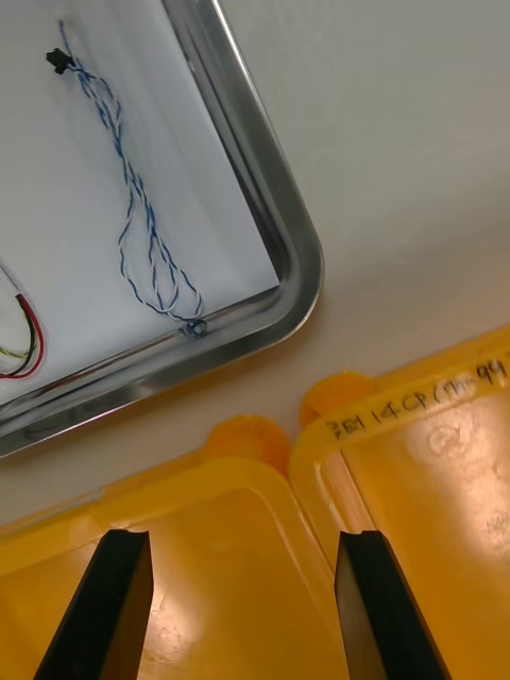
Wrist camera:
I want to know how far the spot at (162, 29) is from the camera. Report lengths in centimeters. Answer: 20
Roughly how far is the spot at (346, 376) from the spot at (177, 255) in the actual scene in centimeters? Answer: 11
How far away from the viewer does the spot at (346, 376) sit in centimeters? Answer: 23
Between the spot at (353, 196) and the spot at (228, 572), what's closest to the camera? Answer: spot at (353, 196)
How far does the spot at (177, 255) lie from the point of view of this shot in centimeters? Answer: 23
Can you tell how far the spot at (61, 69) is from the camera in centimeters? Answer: 21
